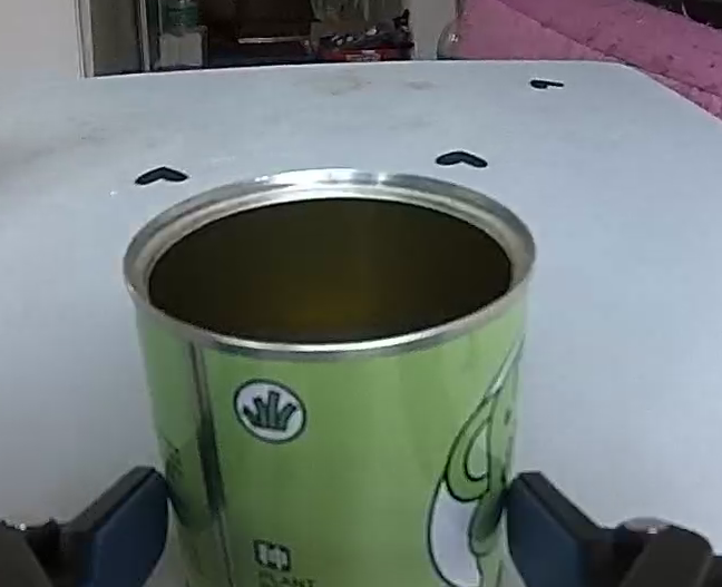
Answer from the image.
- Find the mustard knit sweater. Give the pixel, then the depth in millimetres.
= Not in this picture.
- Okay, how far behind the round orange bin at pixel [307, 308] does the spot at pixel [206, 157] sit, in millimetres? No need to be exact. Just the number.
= Can't see any round orange bin.
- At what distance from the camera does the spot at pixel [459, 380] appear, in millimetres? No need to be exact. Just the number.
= 121
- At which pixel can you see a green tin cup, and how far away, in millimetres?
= [338, 446], 116 millimetres
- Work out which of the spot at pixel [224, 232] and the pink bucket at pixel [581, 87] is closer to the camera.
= Not found.
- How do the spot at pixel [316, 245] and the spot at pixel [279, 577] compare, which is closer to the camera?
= spot at pixel [279, 577]
